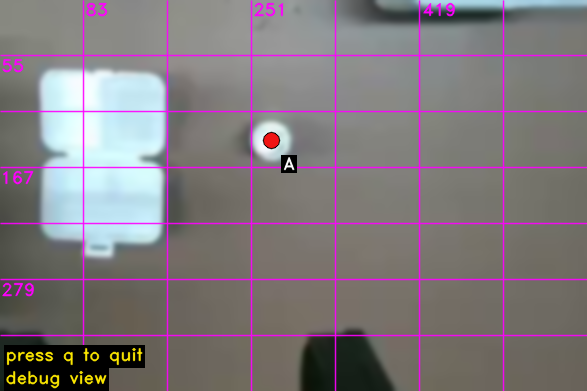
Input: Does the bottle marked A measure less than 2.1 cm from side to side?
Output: Nope.
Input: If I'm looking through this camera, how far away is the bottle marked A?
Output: 50.6 cm.
